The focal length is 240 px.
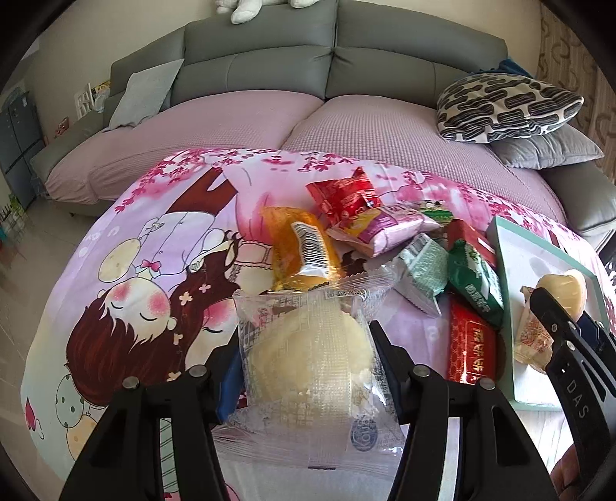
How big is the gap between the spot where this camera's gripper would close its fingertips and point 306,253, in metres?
0.060

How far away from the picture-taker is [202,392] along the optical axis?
7.0 cm

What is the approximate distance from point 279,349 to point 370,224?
0.148 m

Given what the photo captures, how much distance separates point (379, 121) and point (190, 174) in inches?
16.45

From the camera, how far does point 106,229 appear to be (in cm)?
24.7

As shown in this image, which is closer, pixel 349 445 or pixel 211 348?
pixel 349 445

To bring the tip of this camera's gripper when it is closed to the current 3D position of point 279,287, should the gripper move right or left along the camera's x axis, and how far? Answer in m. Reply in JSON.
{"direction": "left", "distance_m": 0.020}

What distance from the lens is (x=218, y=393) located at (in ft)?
0.231

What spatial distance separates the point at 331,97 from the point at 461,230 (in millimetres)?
832

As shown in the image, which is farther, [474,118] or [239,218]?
[474,118]

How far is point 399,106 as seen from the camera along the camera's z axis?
1.845 ft

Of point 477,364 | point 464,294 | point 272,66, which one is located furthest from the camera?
point 272,66

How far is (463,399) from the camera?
0.204 ft

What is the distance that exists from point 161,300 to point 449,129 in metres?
0.607

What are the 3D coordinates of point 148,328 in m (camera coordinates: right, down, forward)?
(-0.148, 0.059, 0.180)

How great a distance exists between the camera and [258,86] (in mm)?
731

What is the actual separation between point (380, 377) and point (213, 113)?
76.8cm

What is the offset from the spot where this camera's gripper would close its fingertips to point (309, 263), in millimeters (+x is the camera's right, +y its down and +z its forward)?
(2, -36, 37)

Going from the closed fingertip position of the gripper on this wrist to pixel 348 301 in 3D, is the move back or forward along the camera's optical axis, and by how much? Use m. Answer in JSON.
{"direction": "back", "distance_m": 0.020}

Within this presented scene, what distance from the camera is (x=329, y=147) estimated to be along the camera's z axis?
39.7 centimetres

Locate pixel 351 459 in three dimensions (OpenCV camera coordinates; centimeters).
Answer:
(1.7, 7.5, 6.8)

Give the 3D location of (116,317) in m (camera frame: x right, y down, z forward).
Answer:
(-0.194, 0.053, 0.179)

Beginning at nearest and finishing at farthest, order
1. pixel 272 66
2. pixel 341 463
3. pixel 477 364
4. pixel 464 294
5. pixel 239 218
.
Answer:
pixel 341 463 → pixel 477 364 → pixel 464 294 → pixel 239 218 → pixel 272 66

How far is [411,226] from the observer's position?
0.686ft

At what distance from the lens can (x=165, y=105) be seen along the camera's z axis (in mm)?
812

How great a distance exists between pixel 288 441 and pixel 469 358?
164 millimetres

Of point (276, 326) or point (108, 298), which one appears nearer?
point (276, 326)
